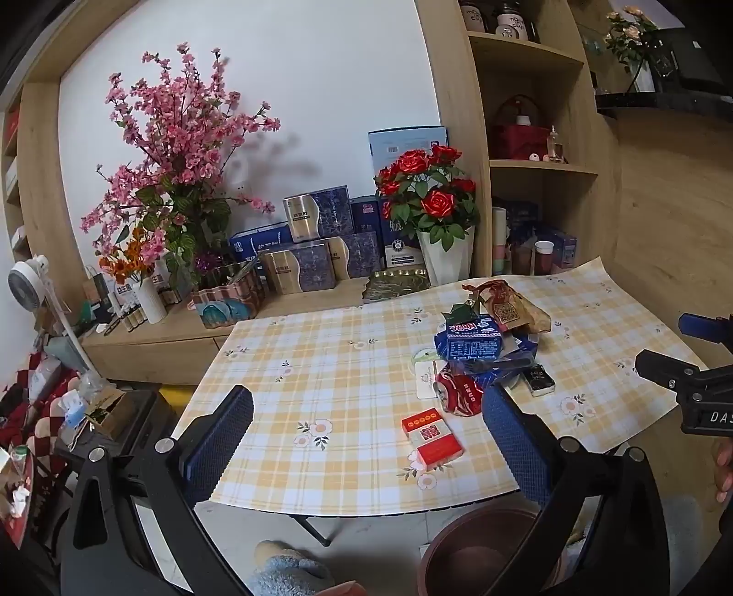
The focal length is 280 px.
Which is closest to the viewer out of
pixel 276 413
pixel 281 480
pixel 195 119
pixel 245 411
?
pixel 245 411

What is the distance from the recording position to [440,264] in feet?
2.573

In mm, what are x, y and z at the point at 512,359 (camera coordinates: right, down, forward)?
(223, 82, 378)

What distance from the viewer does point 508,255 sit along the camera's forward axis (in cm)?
91.1

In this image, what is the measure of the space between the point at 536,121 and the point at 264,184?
1093 mm

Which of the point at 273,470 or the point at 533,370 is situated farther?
the point at 533,370

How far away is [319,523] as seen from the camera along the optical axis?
65.6cm

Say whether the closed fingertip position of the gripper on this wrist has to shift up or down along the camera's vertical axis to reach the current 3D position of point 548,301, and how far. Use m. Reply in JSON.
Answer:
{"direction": "up", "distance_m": 0.044}

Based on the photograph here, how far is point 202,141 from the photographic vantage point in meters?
0.688

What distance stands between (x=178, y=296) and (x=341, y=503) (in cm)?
121.4

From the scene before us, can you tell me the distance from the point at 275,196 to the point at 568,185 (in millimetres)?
1113

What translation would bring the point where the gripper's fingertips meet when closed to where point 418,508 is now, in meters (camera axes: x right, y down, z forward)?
(0.070, 0.225, 0.157)

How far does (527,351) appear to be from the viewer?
1.251ft

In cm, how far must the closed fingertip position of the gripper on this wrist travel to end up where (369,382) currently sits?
39.7

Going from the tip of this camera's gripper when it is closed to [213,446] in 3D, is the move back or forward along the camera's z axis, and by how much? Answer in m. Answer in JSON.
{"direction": "back", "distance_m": 0.057}

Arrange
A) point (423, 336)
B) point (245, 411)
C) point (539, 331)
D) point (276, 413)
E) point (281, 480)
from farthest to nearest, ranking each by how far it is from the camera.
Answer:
point (423, 336) > point (276, 413) > point (539, 331) > point (281, 480) > point (245, 411)

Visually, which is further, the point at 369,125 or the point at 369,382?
the point at 369,125

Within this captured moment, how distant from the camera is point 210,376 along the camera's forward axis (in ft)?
1.908

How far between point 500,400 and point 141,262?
4.107 ft

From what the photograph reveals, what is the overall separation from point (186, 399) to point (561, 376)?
1305 mm

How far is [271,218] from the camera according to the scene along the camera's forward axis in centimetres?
106.2

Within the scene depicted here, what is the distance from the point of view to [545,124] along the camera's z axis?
743 millimetres

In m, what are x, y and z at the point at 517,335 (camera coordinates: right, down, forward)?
(0.262, 0.052, 0.432)

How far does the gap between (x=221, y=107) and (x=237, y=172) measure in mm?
297

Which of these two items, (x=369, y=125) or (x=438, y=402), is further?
(x=369, y=125)

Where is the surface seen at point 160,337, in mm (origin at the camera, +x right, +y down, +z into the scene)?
(-797, 126, 888)

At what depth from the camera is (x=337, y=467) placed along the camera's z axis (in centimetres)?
36.1
